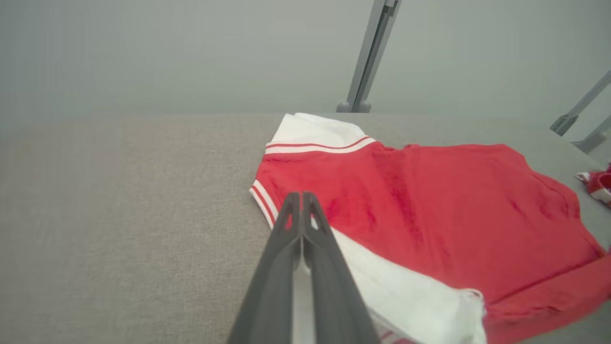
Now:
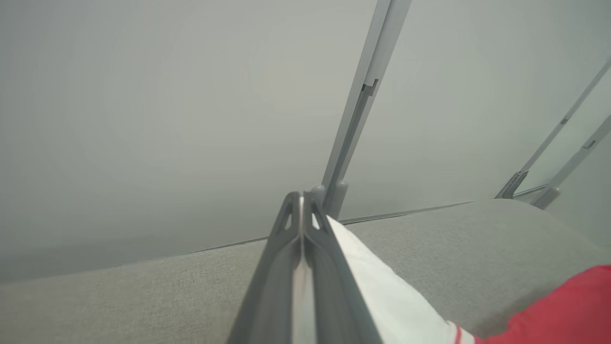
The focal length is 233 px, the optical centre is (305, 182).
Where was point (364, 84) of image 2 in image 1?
[385, 5]
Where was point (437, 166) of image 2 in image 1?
[463, 95]
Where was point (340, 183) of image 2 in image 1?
[363, 103]
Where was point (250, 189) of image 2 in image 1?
[289, 97]
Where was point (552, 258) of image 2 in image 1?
[517, 145]
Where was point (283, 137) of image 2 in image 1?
[314, 53]
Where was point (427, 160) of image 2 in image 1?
[452, 88]
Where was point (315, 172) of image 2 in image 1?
[341, 88]
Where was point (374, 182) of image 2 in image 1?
[396, 105]
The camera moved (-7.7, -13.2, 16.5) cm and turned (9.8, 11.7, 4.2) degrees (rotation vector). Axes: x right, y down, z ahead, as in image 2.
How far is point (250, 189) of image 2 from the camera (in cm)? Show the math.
Same point in image 1: (289, 97)
Lens distortion: small
Without the rotation = (289, 97) rotated by (-9.8, -11.7, -4.2) degrees = (237, 141)
Disparity in y = 141 - 189 = -48 px
Pixels from centre = 141 - 182 = -41 px
Depth = (focal length * move down - pixels from centre * move ahead) / disparity = (233 * (-13.2) - (-41) * 16.5) / (-48) = (-3075.6 - (-676.5)) / (-48) = -2399.1 / (-48) = 50.0 cm
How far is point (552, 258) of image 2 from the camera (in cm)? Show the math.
Same point in image 1: (517, 145)
Lens distortion: too large to triangulate
Depth by eye ≈ 33.5 cm
